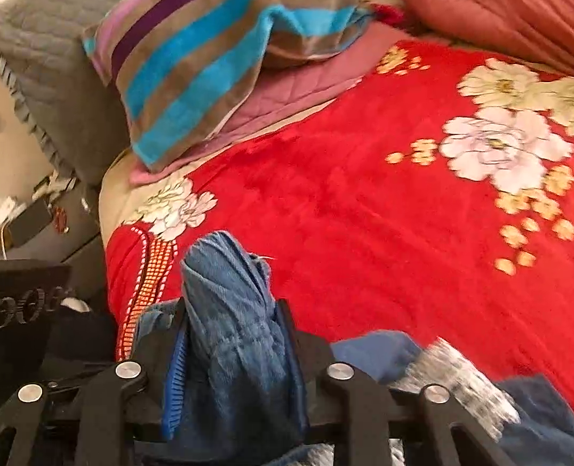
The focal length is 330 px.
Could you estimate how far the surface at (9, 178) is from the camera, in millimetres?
About 788mm.
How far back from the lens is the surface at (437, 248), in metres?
I'd say 0.258m.
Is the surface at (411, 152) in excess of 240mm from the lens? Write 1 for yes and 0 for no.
1
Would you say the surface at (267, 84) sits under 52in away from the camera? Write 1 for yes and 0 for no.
1
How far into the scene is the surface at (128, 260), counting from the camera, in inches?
It's about 14.9in away.
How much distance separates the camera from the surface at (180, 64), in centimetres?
It's 48.1cm away.
